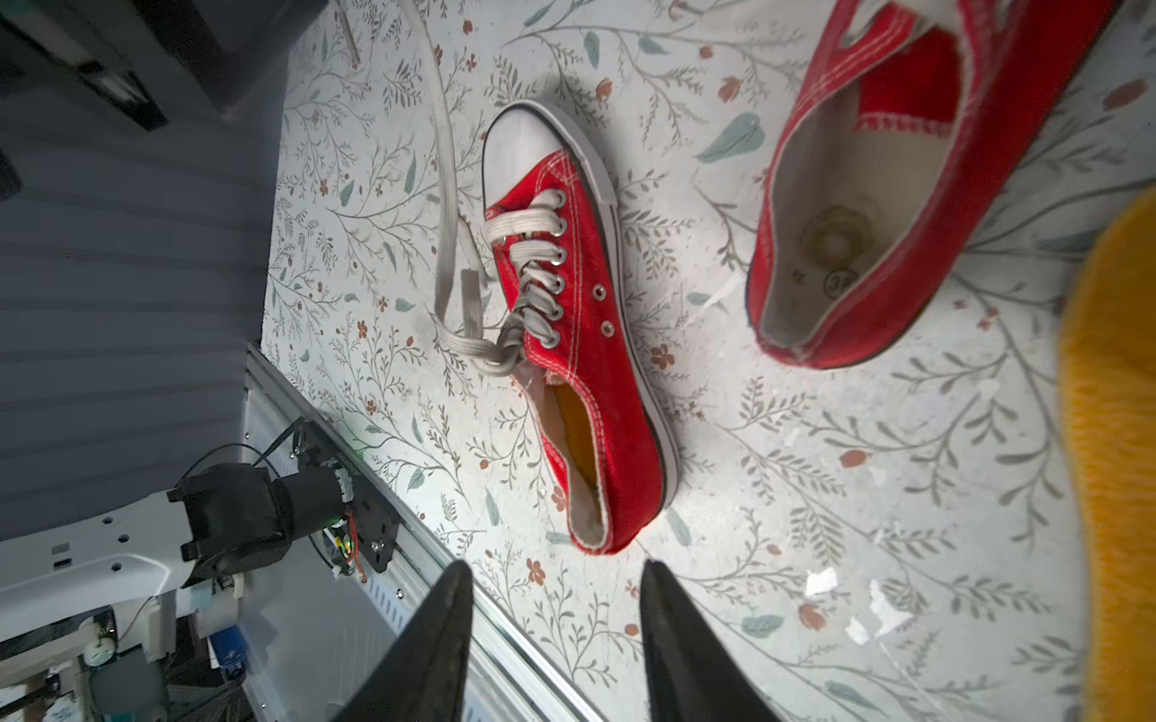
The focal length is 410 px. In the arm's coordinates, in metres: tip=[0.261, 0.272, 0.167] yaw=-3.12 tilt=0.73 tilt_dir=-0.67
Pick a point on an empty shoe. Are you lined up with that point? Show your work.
Empty shoe: at (875, 189)
Spot straight below the gripper: (724, 447)
Error right in the picture ≈ 0.064 m
Error up in the picture ≈ 0.116 m
Picture right, in the arm's axes = (cos(yaw), sin(yaw)) = (cos(-3.12), sin(-3.12)) = (-1.000, -0.022)
Picture up, in the arm's axes = (-sin(yaw), cos(yaw)) = (0.022, -1.000)
Move = error right × picture right + error up × picture up = 0.064 × (-1.000, -0.022) + 0.116 × (0.022, -1.000) = (-0.061, -0.117) m
Target = tip + move = (0.261, 0.272) + (-0.061, -0.117) = (0.200, 0.155) m
Distance to move = √((-0.061)² + (-0.117)²) = 0.132 m
Lined up (within 0.02 m)? 0.132 ≥ 0.02, so no
